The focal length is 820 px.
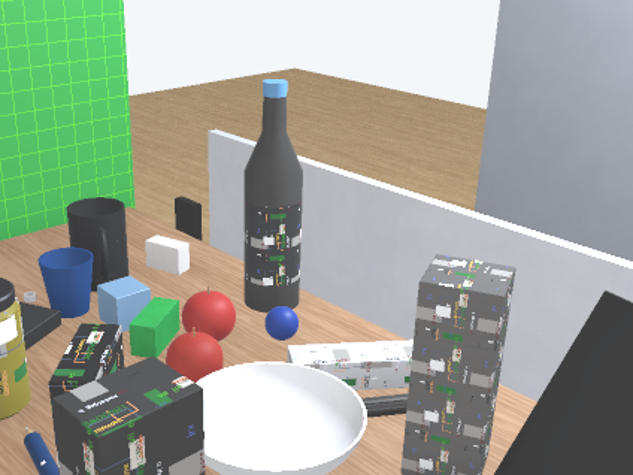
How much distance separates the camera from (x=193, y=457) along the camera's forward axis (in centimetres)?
60.3

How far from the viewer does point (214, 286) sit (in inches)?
45.96

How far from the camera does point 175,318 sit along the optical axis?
102.4cm

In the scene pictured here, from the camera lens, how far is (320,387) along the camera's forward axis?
0.866 m

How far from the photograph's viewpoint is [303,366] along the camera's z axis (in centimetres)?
87.5

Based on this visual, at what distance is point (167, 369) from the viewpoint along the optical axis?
609 millimetres

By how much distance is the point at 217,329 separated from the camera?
98.7 centimetres
